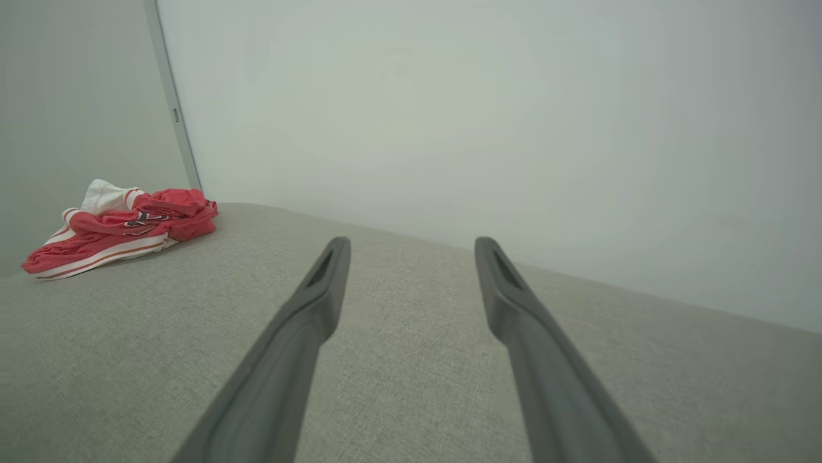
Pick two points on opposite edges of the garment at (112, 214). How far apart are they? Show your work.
Real size ≈ 10.5 cm
Opposite edges: (103, 181), (126, 259)
Size in pixels = √((126 - 103)² + (259 - 181)²) = 81 px
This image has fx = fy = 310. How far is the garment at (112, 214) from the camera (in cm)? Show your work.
Distance = focal length · real size / size in pixels = 310 · 10.5 / 81 = 40.2 cm
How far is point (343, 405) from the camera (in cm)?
22.6
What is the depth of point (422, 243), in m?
0.48
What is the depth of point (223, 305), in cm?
32.2
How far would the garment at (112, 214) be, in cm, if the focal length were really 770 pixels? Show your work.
Distance = focal length · real size / size in pixels = 770 · 10.5 / 81 = 99.8 cm
